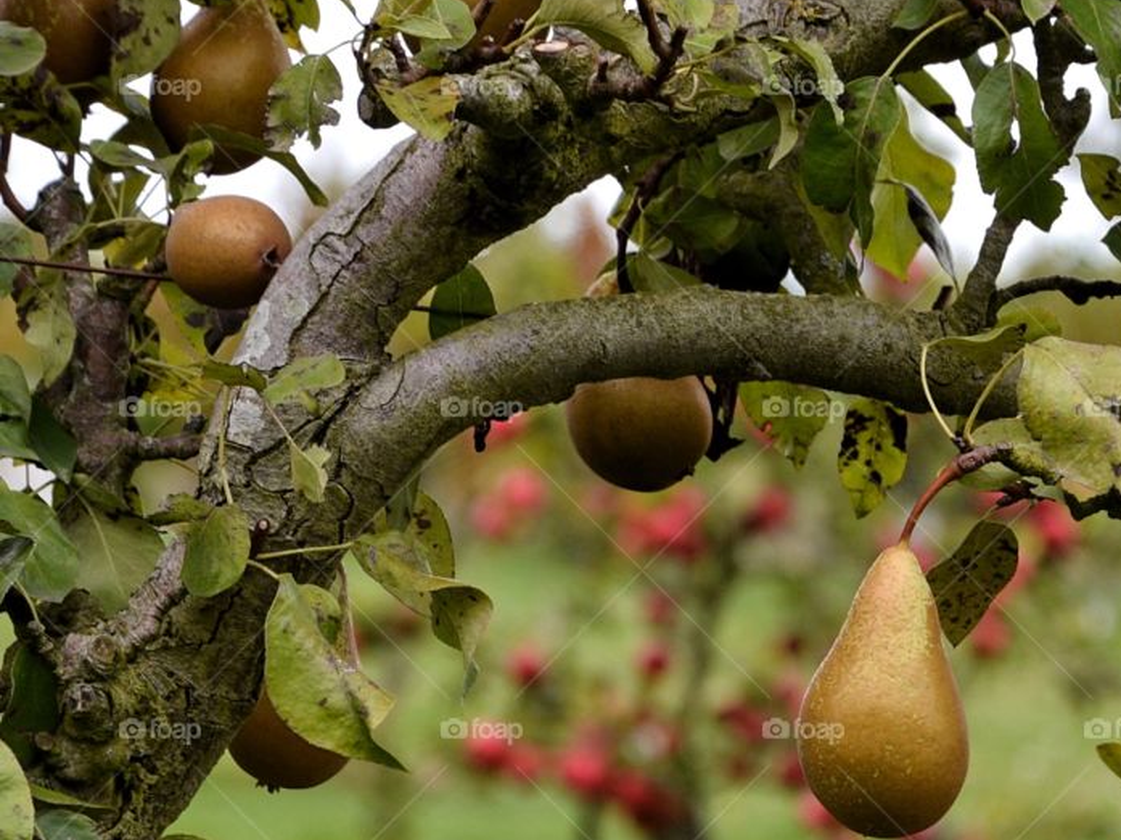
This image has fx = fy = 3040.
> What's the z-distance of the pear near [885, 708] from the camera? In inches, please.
47.0 inches
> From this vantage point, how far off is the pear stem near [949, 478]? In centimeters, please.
113.7 centimeters
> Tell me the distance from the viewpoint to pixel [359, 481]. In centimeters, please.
122.6 centimeters
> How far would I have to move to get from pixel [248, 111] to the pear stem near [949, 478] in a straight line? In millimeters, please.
378 millimeters
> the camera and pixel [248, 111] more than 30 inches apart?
yes
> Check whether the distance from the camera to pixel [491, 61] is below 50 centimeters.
no
